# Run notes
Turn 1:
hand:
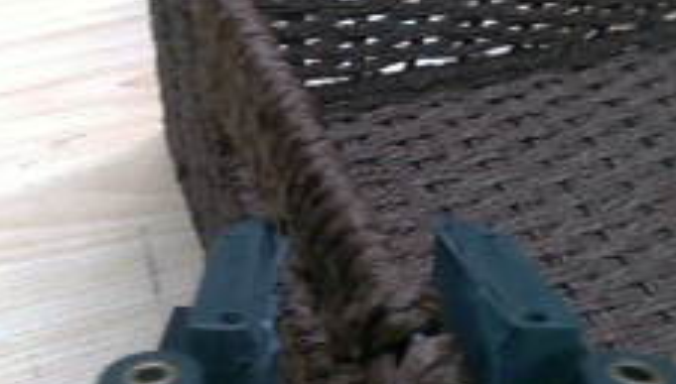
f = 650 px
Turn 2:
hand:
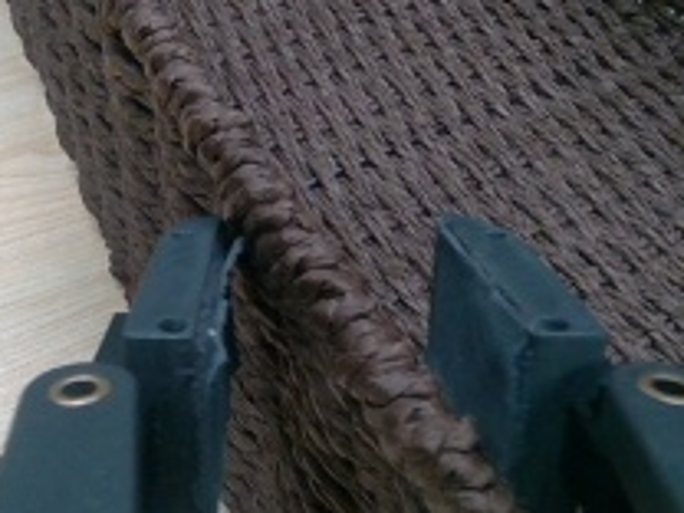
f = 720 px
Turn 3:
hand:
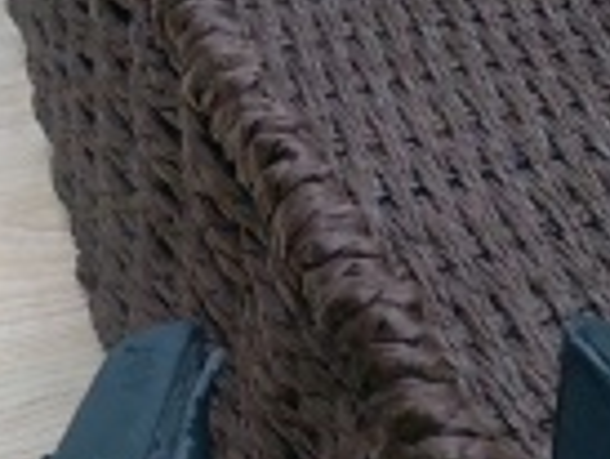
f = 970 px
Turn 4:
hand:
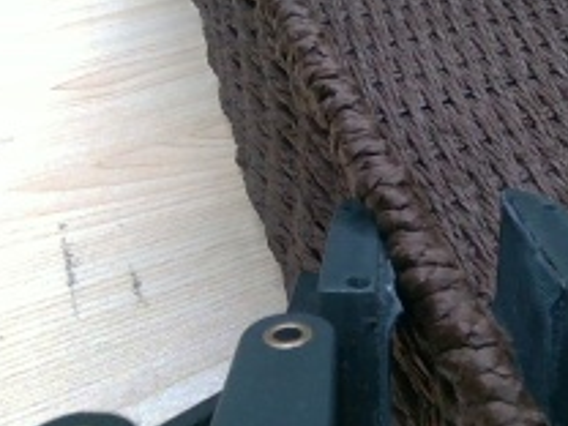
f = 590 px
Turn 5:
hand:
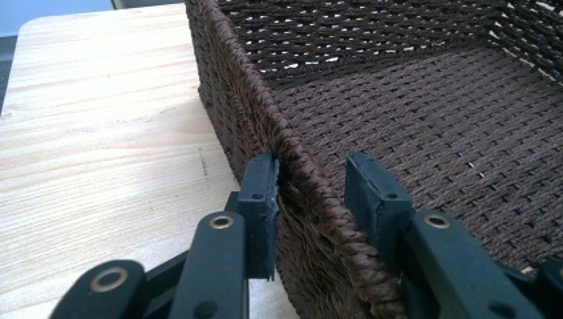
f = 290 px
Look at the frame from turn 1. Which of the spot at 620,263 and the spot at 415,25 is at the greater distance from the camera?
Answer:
the spot at 415,25
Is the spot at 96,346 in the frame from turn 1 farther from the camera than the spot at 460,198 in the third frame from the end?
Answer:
no
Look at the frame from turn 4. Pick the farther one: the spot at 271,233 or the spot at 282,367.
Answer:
the spot at 271,233
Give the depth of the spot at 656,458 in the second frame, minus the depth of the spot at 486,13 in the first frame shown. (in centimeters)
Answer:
-20.4 centimetres
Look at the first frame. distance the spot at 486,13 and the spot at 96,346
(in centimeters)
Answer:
~19.5 centimetres
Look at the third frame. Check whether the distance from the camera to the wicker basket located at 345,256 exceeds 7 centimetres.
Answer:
yes
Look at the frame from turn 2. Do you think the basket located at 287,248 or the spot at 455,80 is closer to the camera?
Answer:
the basket located at 287,248
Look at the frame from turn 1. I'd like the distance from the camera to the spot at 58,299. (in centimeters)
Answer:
~21.1 centimetres
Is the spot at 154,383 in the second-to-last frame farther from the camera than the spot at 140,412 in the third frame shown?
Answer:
yes
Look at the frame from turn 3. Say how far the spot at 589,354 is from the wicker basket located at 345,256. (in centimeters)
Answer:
~2.7 centimetres
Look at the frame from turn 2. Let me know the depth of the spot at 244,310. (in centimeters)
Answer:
~11.2 centimetres
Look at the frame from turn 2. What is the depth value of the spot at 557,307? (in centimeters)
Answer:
~8.2 centimetres
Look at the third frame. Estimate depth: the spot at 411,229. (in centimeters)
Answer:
~25.7 centimetres
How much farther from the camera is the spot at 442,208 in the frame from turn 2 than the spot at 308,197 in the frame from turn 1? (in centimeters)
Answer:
14.7 centimetres
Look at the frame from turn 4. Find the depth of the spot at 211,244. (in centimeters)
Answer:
~23.4 centimetres
